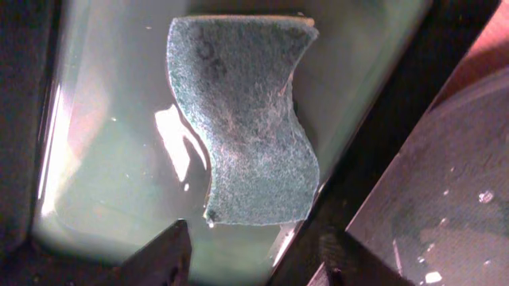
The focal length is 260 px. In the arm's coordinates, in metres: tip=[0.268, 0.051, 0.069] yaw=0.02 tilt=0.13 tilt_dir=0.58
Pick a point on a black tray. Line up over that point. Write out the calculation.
Black tray: at (445, 198)
Where the gripper would land: (244, 167)
Error right in the image: about 0.161 m
Error up in the image: about -0.047 m
Image right, in the arm's axes = (cos(yaw), sin(yaw)) = (cos(0.02), sin(0.02)) = (1.000, 0.020)
Image up, in the arm's axes = (-sin(yaw), cos(yaw)) = (-0.020, 1.000)
Move = error right * image right + error up * image up = 0.161 * (1.000, 0.020) + (-0.047) * (-0.020, 1.000) = (0.162, -0.044) m
Goal = tip + move = (0.268, 0.051) + (0.162, -0.044) = (0.430, 0.007) m
Length of the move = sqrt(0.162^2 + (-0.044)^2) = 0.168 m
Lined up to begin with (within 0.02 m)? 0.168 >= 0.02, so no
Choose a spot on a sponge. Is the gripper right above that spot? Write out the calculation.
Sponge: at (247, 119)
Where the gripper would land: (244, 167)
Error right in the image: about 0.003 m
Error up in the image: about 0.029 m
Image right, in the arm's axes = (cos(yaw), sin(yaw)) = (cos(0.02), sin(0.02)) = (1.000, 0.020)
Image up, in the arm's axes = (-sin(yaw), cos(yaw)) = (-0.020, 1.000)
Move = error right * image right + error up * image up = 0.003 * (1.000, 0.020) + 0.029 * (-0.020, 1.000) = (0.002, 0.029) m
Goal = tip + move = (0.268, 0.051) + (0.002, 0.029) = (0.270, 0.080) m
Length of the move = sqrt(0.002^2 + 0.029^2) = 0.029 m
Lined up (within 0.02 m)? 0.029 >= 0.02, so no
